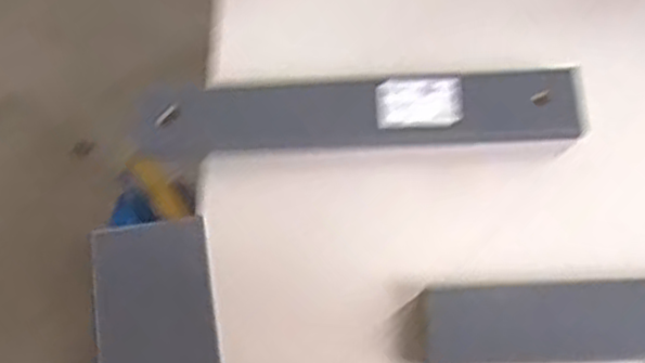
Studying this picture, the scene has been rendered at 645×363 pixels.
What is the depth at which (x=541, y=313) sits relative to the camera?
62.8 centimetres

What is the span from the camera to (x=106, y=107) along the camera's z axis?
6.745 ft

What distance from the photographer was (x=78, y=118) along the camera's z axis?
203.7 centimetres

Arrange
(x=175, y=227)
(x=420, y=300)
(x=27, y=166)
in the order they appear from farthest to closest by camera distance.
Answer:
1. (x=27, y=166)
2. (x=420, y=300)
3. (x=175, y=227)

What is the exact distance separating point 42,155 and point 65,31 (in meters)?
0.31

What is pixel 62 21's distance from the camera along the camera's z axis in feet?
6.66

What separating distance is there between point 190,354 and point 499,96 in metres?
0.38

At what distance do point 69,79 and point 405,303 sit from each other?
5.268 ft

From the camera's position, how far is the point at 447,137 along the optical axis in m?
0.68

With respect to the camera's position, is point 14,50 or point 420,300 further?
point 14,50

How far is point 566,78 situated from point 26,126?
5.284ft

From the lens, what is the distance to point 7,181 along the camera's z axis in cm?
195.4

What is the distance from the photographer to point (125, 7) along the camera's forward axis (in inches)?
81.36

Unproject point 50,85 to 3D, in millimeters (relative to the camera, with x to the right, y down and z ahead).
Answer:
(-661, -234, 2022)

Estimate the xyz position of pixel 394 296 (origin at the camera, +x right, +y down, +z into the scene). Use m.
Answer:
(0.055, 0.089, 0.628)

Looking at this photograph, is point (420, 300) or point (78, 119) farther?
point (78, 119)

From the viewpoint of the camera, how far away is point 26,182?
1.97 meters

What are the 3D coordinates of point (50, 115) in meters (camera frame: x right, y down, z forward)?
(-0.660, -0.160, 2.016)

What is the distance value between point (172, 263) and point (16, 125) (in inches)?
67.21

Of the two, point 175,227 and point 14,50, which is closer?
point 175,227

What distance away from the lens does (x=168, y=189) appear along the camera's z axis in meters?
1.01

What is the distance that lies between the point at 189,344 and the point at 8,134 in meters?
1.73

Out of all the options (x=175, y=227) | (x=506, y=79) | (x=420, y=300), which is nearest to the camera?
(x=175, y=227)
